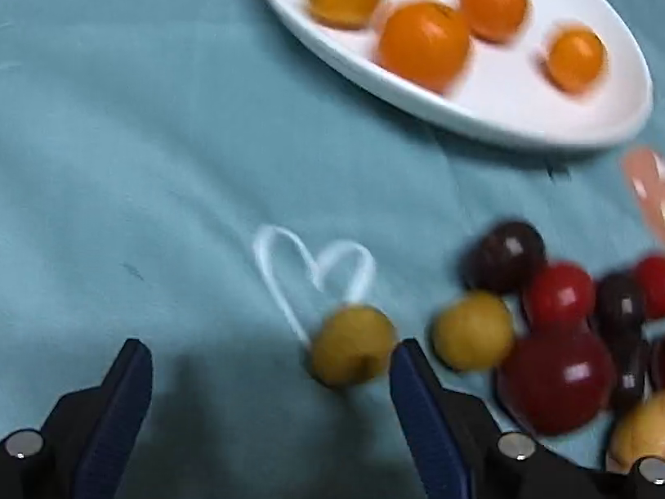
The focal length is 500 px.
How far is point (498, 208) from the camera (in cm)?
19.9
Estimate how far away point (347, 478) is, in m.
0.137
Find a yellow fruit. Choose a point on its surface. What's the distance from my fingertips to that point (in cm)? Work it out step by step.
Where the fingertips would meet: at (267, 349), depth ≈ 13.1 cm
Yellow fruit: at (353, 347), depth ≈ 14.4 cm
Forward = object depth - fingertip depth = 14.4 - 13.1 = 1.3 cm
Right of the fingertips ≈ 2.5 cm
Down from the fingertips ≈ 0.3 cm
Straight-line distance = √(forward² + right² + down²) = √(1.3² + 2.5² + 0.3²) = 2.8 cm
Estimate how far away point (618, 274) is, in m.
0.171
